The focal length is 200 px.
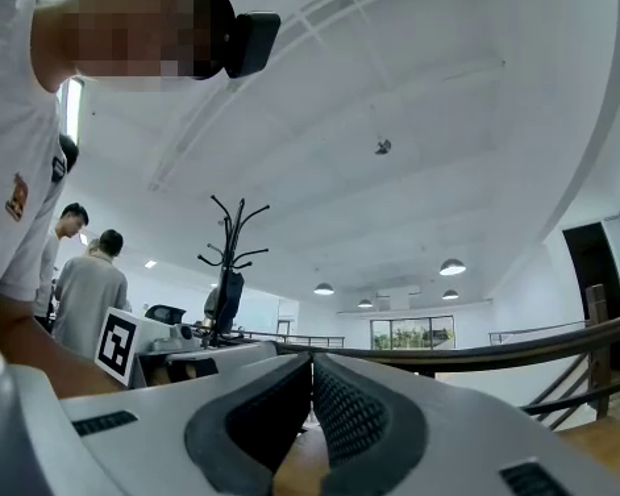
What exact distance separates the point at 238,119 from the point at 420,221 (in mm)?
4920

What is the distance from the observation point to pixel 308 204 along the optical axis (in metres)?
4.965

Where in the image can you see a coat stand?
(233,245)

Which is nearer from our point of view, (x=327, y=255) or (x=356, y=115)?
(x=356, y=115)

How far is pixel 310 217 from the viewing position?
5387 millimetres

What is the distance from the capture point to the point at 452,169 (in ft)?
11.482

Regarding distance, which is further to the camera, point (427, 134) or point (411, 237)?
point (411, 237)

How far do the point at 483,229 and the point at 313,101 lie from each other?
5.757 meters

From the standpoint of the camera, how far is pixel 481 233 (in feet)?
16.387

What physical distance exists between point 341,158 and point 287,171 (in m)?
1.154

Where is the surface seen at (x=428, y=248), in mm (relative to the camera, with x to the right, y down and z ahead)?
(3846, -22, 5934)

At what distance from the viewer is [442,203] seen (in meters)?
4.351

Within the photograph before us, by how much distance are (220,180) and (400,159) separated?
12.832 feet

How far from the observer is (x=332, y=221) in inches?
214.35

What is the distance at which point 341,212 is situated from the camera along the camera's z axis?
5111mm

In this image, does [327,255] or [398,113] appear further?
[327,255]

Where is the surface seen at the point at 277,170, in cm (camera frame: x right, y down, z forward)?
(-69.0, -164.3, 403.7)

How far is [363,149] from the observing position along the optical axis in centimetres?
345.7
